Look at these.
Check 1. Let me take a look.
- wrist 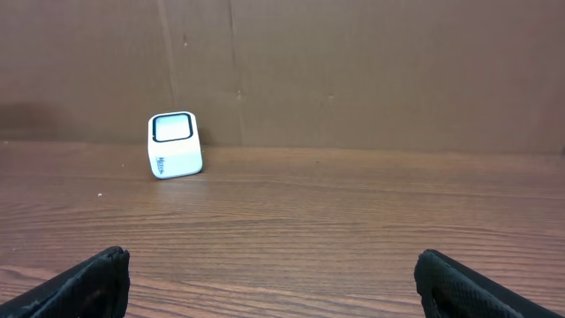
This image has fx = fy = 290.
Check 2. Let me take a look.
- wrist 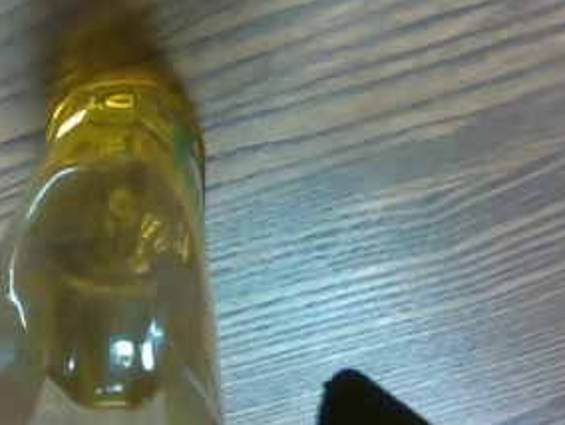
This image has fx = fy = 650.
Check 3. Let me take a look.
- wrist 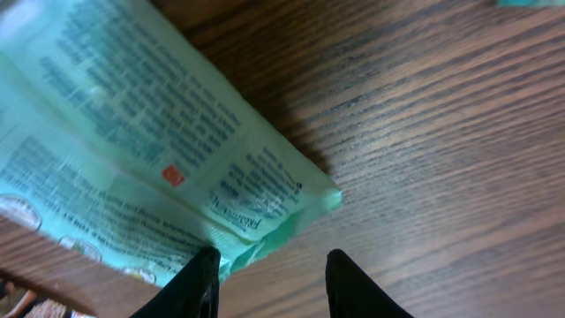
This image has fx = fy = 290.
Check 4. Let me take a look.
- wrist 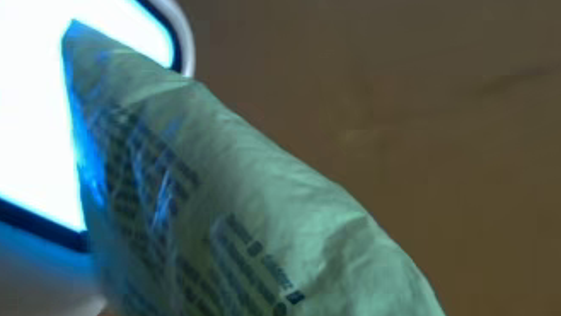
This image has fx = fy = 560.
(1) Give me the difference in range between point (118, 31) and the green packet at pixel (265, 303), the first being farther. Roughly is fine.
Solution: 4 inches
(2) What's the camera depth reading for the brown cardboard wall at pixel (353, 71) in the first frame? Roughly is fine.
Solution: 22 inches
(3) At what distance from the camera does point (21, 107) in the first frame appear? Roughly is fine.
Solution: 28 inches
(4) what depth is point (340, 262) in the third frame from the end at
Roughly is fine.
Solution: 8 inches
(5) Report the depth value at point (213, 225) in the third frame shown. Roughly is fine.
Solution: 4 inches
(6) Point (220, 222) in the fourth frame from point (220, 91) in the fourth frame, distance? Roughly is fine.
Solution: 8 inches
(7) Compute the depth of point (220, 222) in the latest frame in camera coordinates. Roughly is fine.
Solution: 3 inches
